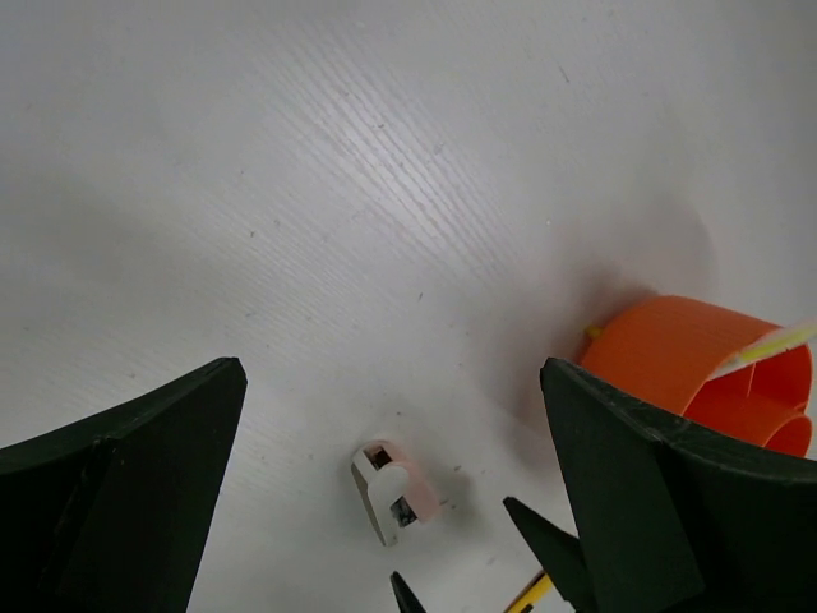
<question>From the wrist camera, does the orange organiser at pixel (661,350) show up left or right of the gripper?</question>
<answer>right</answer>
<question>How far forward of the tool tip is the orange organiser, along the tool axis? A rough figure will do. Don't use digits.</question>
<answer>nine centimetres</answer>
